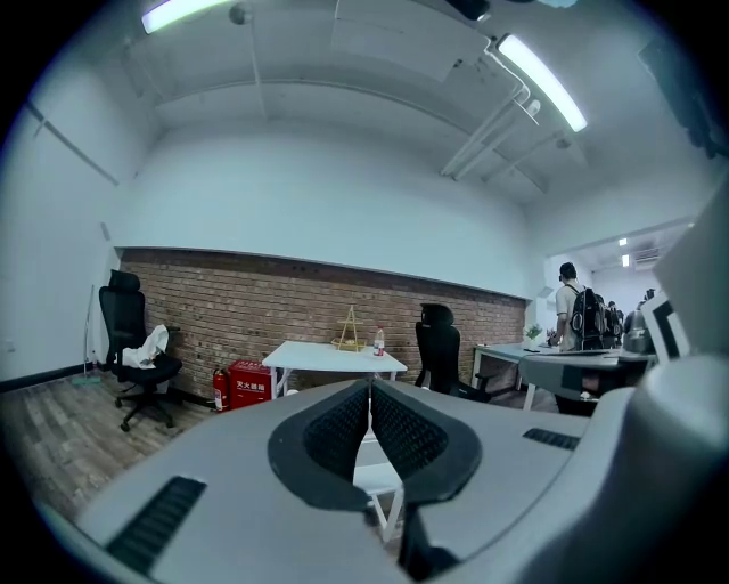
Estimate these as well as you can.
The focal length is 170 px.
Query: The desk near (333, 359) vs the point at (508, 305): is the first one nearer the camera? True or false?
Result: True
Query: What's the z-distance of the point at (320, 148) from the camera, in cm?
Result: About 137.4 centimetres
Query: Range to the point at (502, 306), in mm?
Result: About 1977 millimetres
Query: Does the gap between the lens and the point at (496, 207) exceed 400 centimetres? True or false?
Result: False
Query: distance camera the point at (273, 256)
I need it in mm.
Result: About 1263 millimetres
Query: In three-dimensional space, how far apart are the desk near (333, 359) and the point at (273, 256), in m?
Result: About 0.924 metres
